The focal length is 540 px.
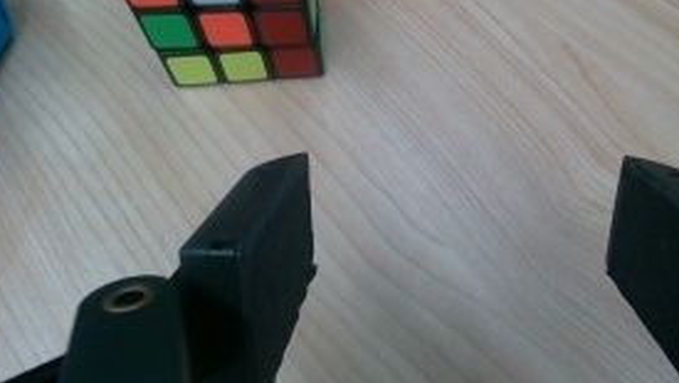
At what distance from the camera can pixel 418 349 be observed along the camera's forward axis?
0.154 m

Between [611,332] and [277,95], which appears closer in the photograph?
[611,332]

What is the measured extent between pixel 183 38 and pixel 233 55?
17 mm

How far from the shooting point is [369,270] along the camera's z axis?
16.7 centimetres

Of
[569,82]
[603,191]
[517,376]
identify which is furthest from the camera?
[569,82]

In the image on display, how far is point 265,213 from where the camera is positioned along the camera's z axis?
83 millimetres

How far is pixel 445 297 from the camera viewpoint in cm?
16.0

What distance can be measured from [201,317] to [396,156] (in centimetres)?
11.8

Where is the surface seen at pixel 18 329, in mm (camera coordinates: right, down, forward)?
(-91, 40, 168)

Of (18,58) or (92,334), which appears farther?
(18,58)

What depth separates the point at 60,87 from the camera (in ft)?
0.687

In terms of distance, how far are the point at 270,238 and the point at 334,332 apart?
83 millimetres

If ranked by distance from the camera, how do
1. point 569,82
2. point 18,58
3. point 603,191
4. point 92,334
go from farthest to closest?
point 18,58
point 569,82
point 603,191
point 92,334

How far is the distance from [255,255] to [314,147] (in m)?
0.115

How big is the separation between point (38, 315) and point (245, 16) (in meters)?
0.108

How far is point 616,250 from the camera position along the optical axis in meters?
0.099

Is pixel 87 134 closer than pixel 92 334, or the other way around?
pixel 92 334

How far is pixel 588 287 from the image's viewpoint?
15.7 cm

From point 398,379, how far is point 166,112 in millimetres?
123

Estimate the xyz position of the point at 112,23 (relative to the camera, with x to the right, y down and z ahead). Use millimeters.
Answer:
(-90, -67, 224)

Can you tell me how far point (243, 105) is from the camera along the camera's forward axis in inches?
7.87

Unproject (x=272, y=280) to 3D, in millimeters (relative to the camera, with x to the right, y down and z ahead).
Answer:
(-10, 14, 85)

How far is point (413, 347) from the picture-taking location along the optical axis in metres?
0.155
